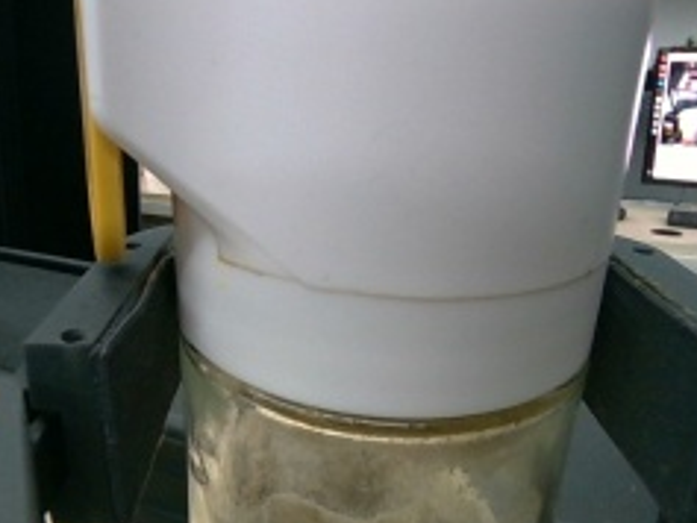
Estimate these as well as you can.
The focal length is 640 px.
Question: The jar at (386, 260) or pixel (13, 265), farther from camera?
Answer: pixel (13, 265)

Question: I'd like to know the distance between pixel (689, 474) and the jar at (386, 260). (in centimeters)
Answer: 4.7 cm

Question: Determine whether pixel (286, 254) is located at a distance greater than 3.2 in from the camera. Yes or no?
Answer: no

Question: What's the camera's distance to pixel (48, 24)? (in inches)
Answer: 50.6 in

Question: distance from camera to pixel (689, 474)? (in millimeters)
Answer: 77 mm

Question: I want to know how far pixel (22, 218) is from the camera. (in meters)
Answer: 1.369 m

